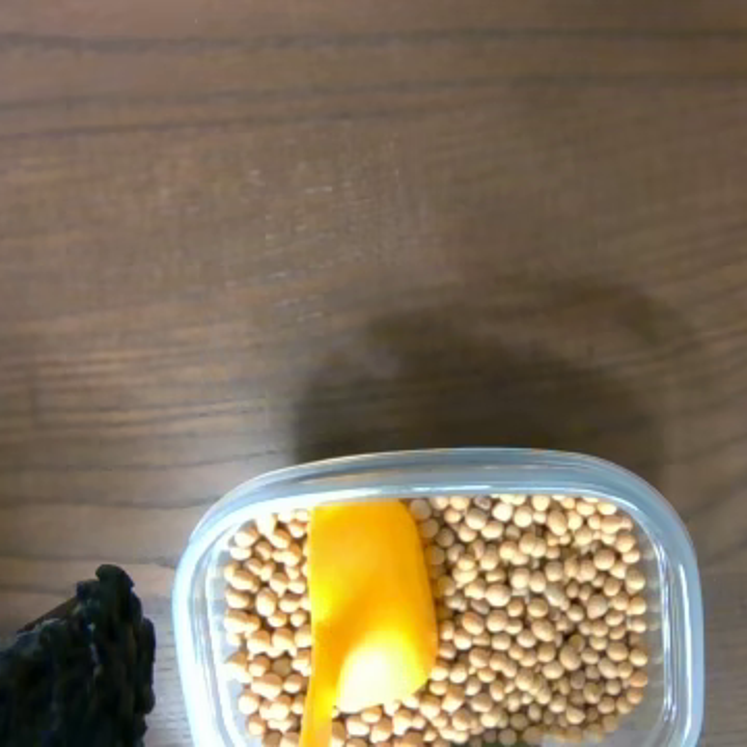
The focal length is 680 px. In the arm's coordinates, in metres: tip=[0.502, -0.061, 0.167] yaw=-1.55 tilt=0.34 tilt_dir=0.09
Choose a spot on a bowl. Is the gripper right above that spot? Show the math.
Bowl: at (407, 476)
Going straight down, the gripper lands at: (468, 456)
Gap right in the picture ~ -0.018 m
Gap up in the picture ~ -0.006 m
Picture right, in the arm's axes = (cos(yaw), sin(yaw)) = (cos(-1.55), sin(-1.55)) = (0.021, -1.000)
Picture up, in the arm's axes = (-sin(yaw), cos(yaw)) = (1.000, 0.021)
Move = gap right * picture right + gap up * picture up = -0.018 * (0.021, -1.000) + (-0.006) * (1.000, 0.021) = (-0.006, 0.018) m
New position = tip + move = (0.502, -0.061) + (-0.006, 0.018) = (0.496, -0.043) m
Length of the move = sqrt((-0.006)**2 + 0.018**2) = 0.019 m
Lined up (within 0.02 m)? 0.019 < 0.02, so yes
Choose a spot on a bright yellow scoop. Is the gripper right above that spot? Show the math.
Bright yellow scoop: at (370, 594)
Going straight down, the gripper lands at: (468, 456)
Gap right in the picture ~ -0.028 m
Gap up in the picture ~ -0.038 m
Picture right, in the arm's axes = (cos(yaw), sin(yaw)) = (cos(-1.55), sin(-1.55)) = (0.021, -1.000)
Picture up, in the arm's axes = (-sin(yaw), cos(yaw)) = (1.000, 0.021)
Move = gap right * picture right + gap up * picture up = -0.028 * (0.021, -1.000) + (-0.038) * (1.000, 0.021) = (-0.039, 0.027) m
New position = tip + move = (0.502, -0.061) + (-0.039, 0.027) = (0.463, -0.034) m
Length of the move = sqrt((-0.039)**2 + 0.027**2) = 0.047 m
Lined up (within 0.02 m)? 0.047 >= 0.02, so no
